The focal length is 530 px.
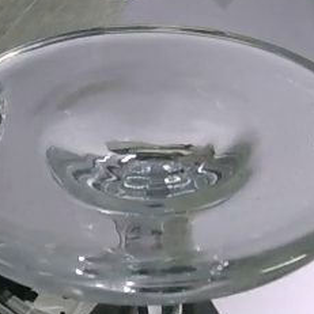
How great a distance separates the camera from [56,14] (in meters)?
0.50

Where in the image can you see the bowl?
[148,161]

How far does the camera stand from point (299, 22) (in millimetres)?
850

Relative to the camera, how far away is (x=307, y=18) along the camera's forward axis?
0.85 metres

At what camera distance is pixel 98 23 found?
734mm

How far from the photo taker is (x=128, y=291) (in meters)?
0.10

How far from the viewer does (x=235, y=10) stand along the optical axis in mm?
853

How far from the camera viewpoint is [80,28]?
648 millimetres
